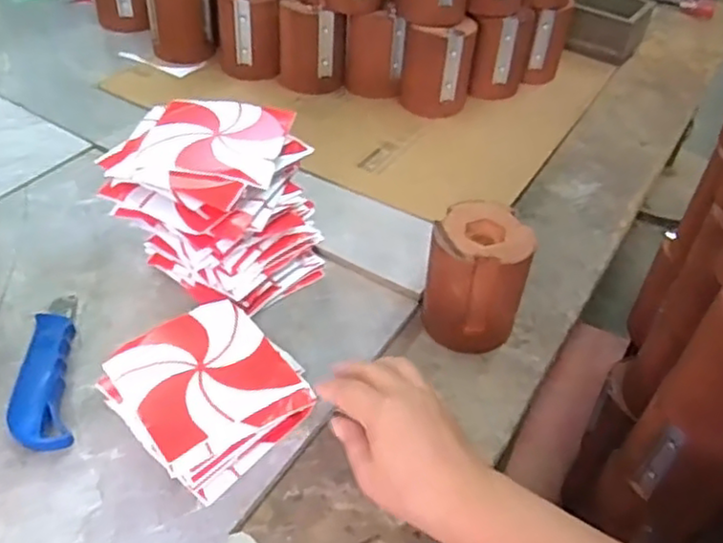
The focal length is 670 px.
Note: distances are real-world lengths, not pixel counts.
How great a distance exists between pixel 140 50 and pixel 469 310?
0.601 m

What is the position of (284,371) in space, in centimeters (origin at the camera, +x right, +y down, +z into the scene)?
(-5.3, 6.9, 46.6)

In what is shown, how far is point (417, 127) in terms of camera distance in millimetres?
775

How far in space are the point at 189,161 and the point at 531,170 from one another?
1.294 ft

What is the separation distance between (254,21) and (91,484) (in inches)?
22.40

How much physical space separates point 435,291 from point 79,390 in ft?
0.910

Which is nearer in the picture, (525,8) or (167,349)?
(167,349)

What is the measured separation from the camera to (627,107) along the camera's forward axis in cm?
86.9

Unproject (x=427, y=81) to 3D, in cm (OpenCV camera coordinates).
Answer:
(7.6, -22.0, 77.9)

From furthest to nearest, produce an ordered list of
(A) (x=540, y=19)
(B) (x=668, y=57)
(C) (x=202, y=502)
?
(B) (x=668, y=57) → (A) (x=540, y=19) → (C) (x=202, y=502)

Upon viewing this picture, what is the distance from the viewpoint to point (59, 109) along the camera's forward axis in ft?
2.495

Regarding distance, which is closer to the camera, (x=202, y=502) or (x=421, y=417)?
(x=421, y=417)

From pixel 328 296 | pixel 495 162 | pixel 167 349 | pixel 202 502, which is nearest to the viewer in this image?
pixel 202 502

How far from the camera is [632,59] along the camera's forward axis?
0.971m

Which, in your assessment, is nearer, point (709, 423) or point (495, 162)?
point (709, 423)

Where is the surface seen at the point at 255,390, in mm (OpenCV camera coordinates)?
(-71, 80, 452)

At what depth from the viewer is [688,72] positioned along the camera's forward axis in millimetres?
973

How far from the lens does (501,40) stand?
0.796 metres

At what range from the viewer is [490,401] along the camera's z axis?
0.522m

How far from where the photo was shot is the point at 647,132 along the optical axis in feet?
2.708

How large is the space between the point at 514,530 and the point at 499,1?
0.618 metres

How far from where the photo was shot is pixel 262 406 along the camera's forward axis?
444mm

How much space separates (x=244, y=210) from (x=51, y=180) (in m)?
0.278
